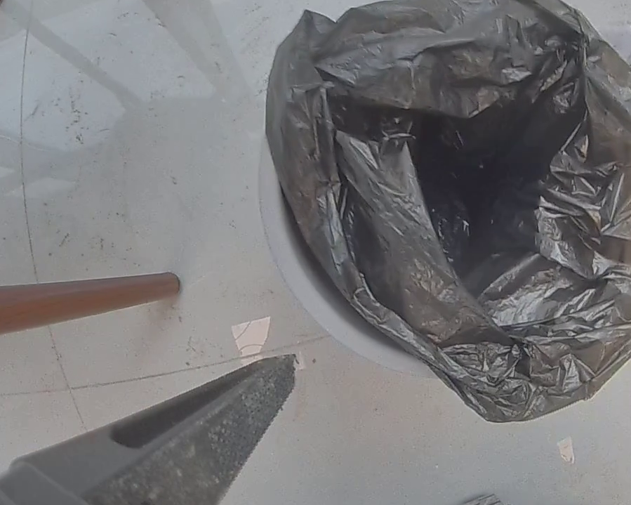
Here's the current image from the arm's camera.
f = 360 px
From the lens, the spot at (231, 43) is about 41.0 centimeters away.
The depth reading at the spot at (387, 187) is 17.0 centimeters.
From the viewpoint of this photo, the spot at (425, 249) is 16.7 centimeters away.
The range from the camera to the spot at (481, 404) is 16.1 centimeters.
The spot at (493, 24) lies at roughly 16.0 centimeters from the camera.
